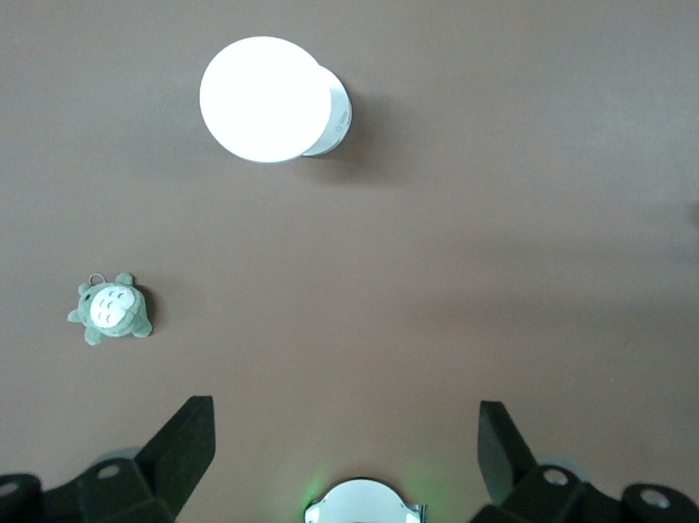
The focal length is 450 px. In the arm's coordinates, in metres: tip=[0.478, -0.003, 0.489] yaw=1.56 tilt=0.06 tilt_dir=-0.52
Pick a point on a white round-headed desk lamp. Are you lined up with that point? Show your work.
White round-headed desk lamp: pixel (274, 107)
Where the gripper would land: (377, 252)
Error right in the image: about -0.084 m
Error up in the image: about 0.163 m
Image right, in the arm's axes = (cos(yaw), sin(yaw)) = (cos(1.56), sin(1.56)) = (0.011, 1.000)
Image up, in the arm's axes = (-sin(yaw), cos(yaw)) = (-1.000, 0.011)
Move = error right * image right + error up * image up = -0.084 * (0.011, 1.000) + 0.163 * (-1.000, 0.011) = (-0.164, -0.082) m
Goal = tip + move = (0.478, -0.003) + (-0.164, -0.082) = (0.314, -0.085) m
Length of the move = sqrt((-0.164)^2 + (-0.082)^2) = 0.183 m
Lined up (within 0.02 m)? 0.183 >= 0.02, so no
